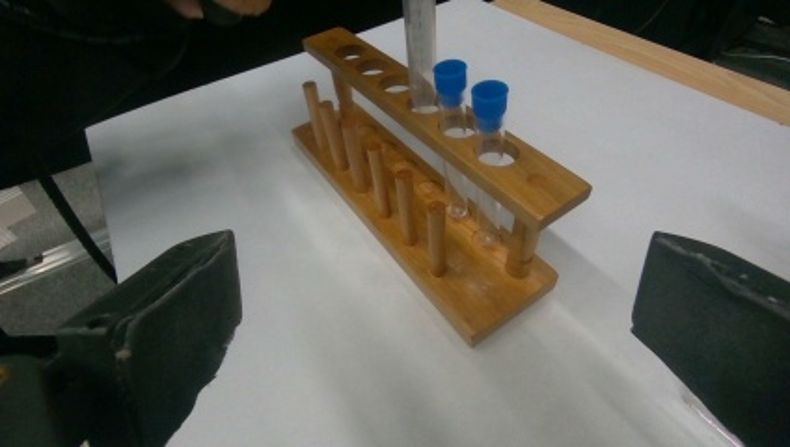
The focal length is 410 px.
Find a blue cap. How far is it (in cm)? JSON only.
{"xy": [451, 69], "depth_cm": 19.6}
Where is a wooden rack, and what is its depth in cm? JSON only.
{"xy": [481, 282], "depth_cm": 23.9}
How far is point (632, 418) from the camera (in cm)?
19.8
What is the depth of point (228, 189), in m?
0.34
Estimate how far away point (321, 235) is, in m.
0.29
